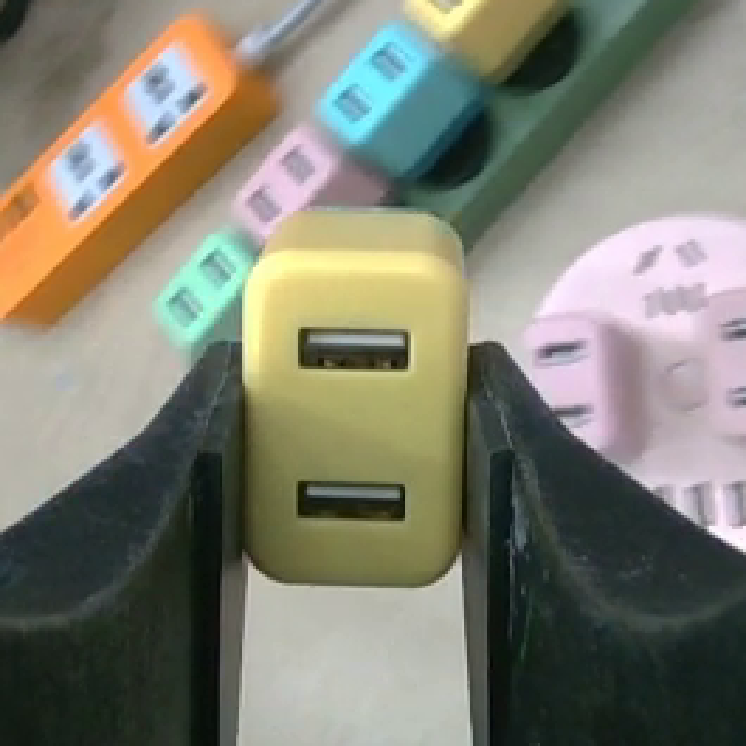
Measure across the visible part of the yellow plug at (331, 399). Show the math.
Real size ≈ 2.5 cm
Endpoints: (246, 399), (463, 399)
Size in pixels = 463 − 246 = 217 px
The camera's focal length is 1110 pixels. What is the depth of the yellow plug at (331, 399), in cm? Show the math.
Distance from the camera = focal length × real size ÷ size in pixels = 1110 × 2.5 ÷ 217 = 12.8 cm
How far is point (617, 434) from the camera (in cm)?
31.4
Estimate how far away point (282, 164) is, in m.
0.37
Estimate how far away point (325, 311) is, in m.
0.13
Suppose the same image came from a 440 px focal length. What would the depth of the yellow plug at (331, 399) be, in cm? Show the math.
Distance from the camera = focal length × real size ÷ size in pixels = 440 × 2.5 ÷ 217 = 5.1 cm
